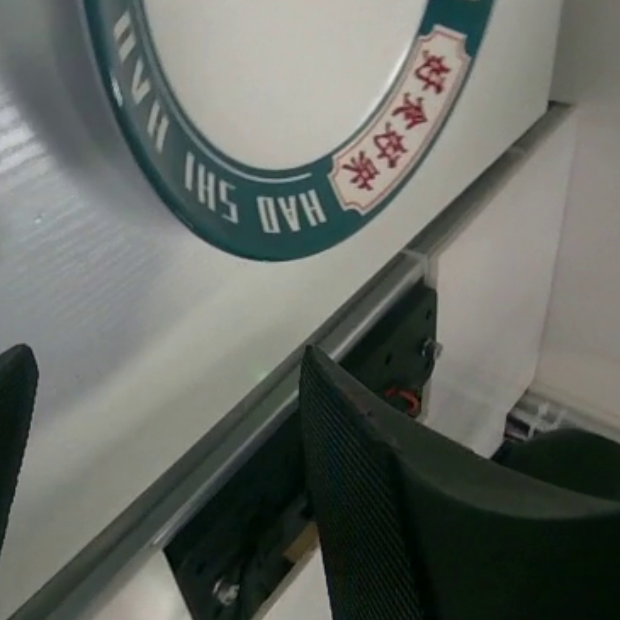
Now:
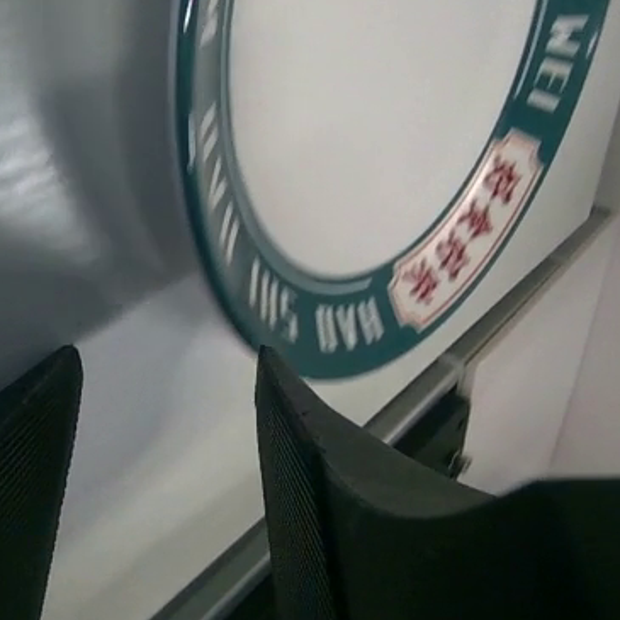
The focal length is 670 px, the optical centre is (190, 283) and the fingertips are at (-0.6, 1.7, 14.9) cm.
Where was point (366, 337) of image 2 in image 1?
[310, 219]
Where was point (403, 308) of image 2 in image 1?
[346, 194]
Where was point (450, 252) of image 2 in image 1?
[388, 143]
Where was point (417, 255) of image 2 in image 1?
[354, 148]
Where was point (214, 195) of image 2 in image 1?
[137, 92]
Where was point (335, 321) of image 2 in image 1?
[277, 207]
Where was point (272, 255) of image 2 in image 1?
[207, 152]
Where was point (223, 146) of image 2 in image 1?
[143, 52]
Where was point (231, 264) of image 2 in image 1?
[163, 152]
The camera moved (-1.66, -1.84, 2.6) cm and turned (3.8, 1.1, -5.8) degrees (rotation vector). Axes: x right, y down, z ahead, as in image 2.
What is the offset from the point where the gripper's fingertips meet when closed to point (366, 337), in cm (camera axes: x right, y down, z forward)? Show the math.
Same point in image 1: (310, 219)
Lens distortion: small
Without the rotation = (310, 219) rotated by (-3.8, -1.1, 5.8) degrees = (300, 275)
Parallax in x = 300 - 366 = -66 px
Pixels from centre = 300 - 190 = 110 px
Depth = (focal length * move right - pixels from centre * move ahead) / parallax = (670 * (-1.66) - 110 * 2.6) / (-66) = (-1112.2 - 286) / (-66) = -1398.2 / (-66) = 21.2 cm
Right of the camera = (x - centre x) * depth / focal length = (366 - 190) * 21.2 / 670 = 5.6 cm
Down from the camera = (y - centre y) * depth / focal length = (337 - 283) * 21.2 / 670 = 1.7 cm
Offset = (right, down, depth) - fingertips = (5.6, 1.7, 21.2) - (-0.6, 1.7, 14.9) = (6.2, 0.0, 6.3) cm
Between the fingers? no
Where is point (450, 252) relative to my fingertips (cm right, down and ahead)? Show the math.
Same point in image 1: (388, 143)
Lens distortion: small
Without the rotation = (388, 143) rotated by (-3.8, -1.1, 5.8) degrees = (383, 209)
Parallax in x = 383 - 450 = -67 px
Pixels from centre = 383 - 190 = 193 px
Depth = (focal length * move right - pixels from centre * move ahead) / parallax = (670 * (-1.66) - 193 * 2.6) / (-67) = (-1112.2 - 501.8) / (-67) = -1614 / (-67) = 24.1 cm
Right of the camera = (x - centre x) * depth / focal length = (450 - 190) * 24.1 / 670 = 9.4 cm
Down from the camera = (y - centre y) * depth / focal length = (252 - 283) * 24.1 / 670 = -1.1 cm
Offset = (right, down, depth) - fingertips = (9.4, -1.1, 24.1) - (-0.6, 1.7, 14.9) = (10.0, -2.8, 9.2) cm
Between the fingers? no
